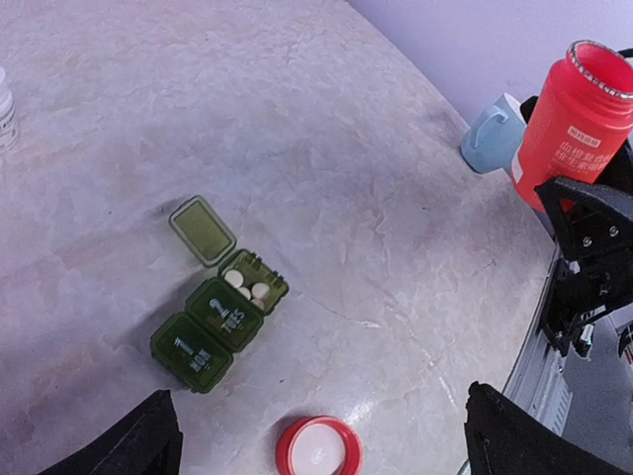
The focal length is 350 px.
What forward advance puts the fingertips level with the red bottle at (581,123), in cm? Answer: 7.3 cm or so.
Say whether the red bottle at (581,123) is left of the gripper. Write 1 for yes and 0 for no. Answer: 0
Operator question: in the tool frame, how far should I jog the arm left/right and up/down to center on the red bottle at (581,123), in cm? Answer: Go 12.3 cm right and 8.0 cm up.
